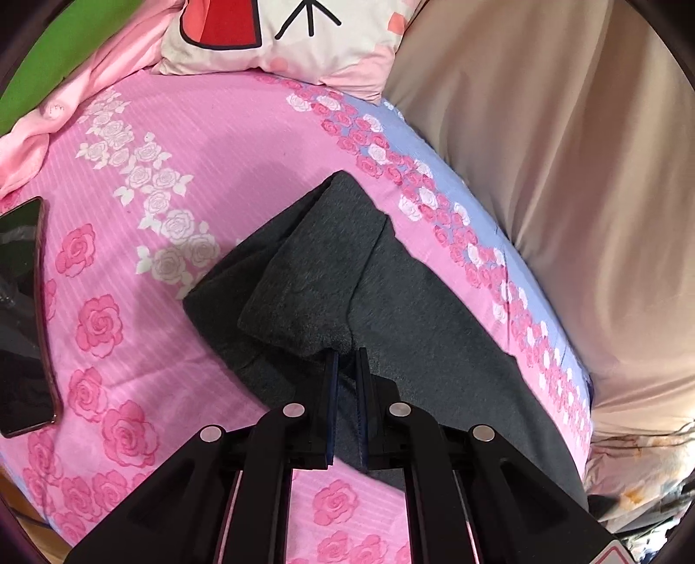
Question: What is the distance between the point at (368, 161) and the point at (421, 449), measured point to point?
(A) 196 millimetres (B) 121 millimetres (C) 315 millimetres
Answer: (C)

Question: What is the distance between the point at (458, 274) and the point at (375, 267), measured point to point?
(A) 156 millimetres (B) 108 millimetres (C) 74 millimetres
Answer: (A)

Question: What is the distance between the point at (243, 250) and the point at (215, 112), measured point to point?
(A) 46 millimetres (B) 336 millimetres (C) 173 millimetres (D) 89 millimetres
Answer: (C)

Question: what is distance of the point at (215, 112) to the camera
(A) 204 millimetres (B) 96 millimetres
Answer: (A)

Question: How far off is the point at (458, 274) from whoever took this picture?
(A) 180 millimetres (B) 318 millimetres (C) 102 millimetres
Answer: (B)

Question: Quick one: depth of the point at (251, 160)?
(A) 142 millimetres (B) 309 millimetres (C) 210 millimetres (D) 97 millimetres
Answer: (C)

